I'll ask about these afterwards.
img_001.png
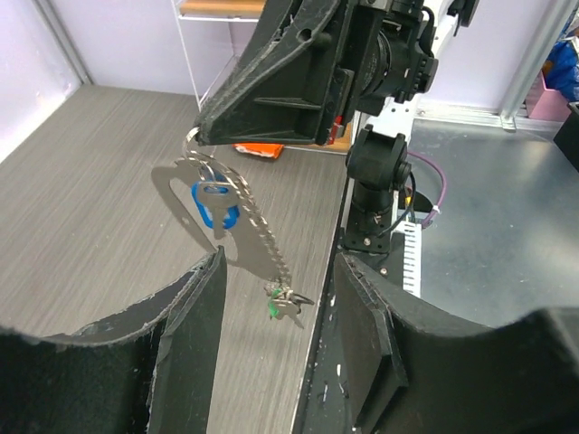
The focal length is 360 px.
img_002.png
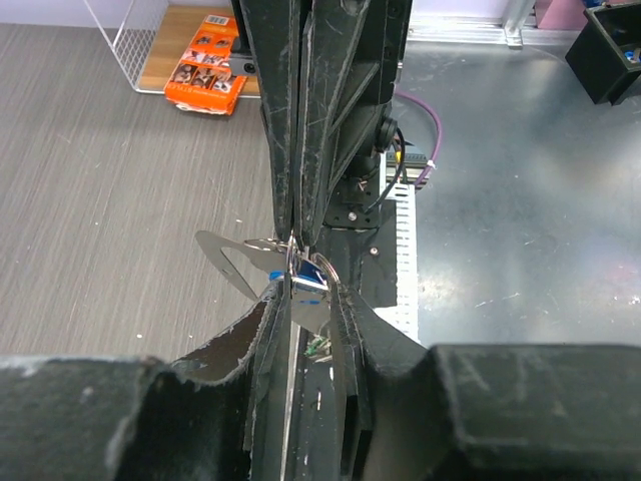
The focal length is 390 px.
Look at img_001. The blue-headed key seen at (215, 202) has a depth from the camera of 214 millimetres.
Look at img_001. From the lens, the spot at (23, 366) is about 38 millimetres away.
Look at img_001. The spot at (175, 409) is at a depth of 79 millimetres.
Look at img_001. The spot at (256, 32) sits 205 millimetres from the camera.
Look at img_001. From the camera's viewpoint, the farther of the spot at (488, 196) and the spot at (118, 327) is the spot at (488, 196).
